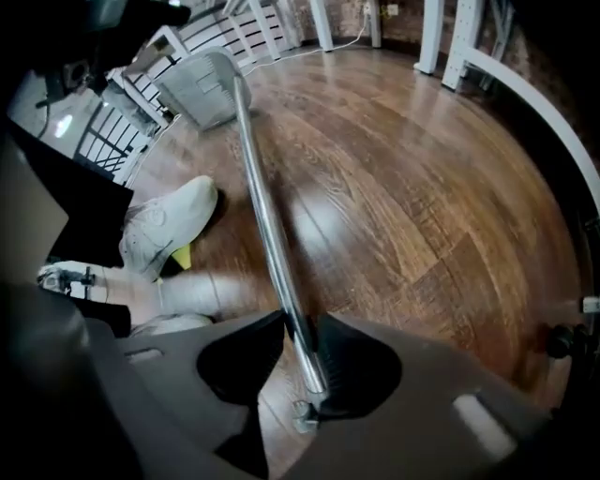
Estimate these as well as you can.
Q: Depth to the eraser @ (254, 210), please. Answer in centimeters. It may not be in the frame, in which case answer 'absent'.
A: absent
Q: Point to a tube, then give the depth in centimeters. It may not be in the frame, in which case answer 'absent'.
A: (262, 206), 12.4 cm
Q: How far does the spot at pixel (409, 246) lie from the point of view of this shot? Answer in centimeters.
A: 13.2 cm
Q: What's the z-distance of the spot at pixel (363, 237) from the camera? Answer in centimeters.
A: 14.7 cm
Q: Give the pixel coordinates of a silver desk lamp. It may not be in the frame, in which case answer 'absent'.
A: absent
